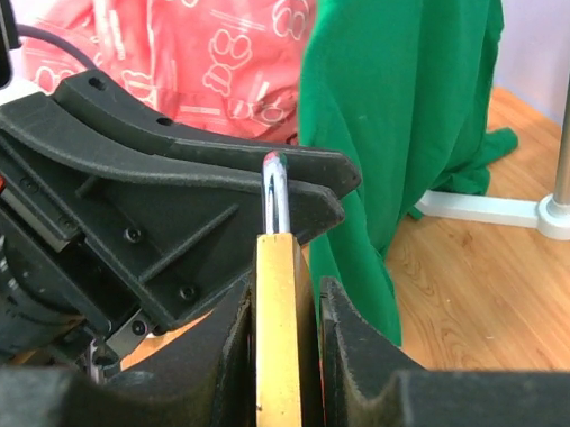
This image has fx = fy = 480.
Which one's nearer, the point at x=73, y=94 or the point at x=477, y=85?
Answer: the point at x=73, y=94
Between the point at x=424, y=18 and the point at x=46, y=334, how far is it?
Answer: 377 mm
Can you tell if the point at x=534, y=311 is closer to the camera than the point at x=424, y=18?
Answer: no
